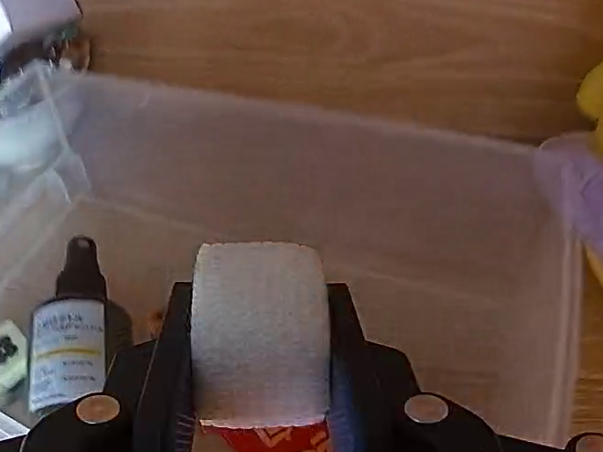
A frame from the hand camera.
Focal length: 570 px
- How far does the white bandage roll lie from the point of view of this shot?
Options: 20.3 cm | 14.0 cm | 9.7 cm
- 9.7 cm
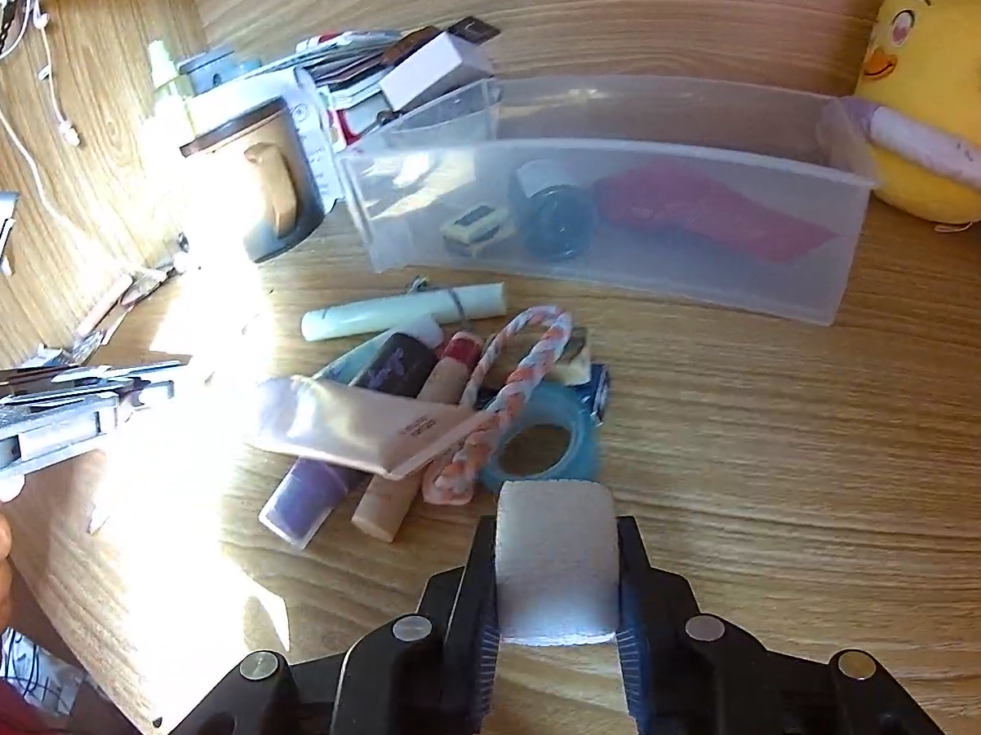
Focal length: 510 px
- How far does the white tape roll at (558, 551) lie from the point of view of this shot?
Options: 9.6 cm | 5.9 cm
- 9.6 cm
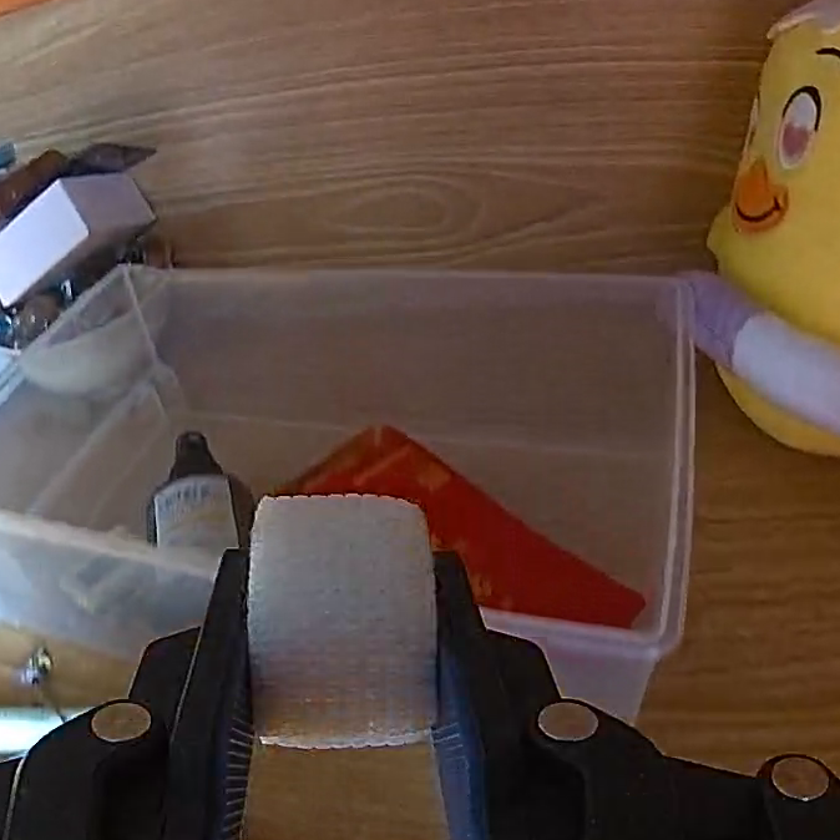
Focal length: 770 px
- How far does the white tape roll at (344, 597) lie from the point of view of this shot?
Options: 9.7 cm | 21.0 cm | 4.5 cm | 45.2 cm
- 9.7 cm
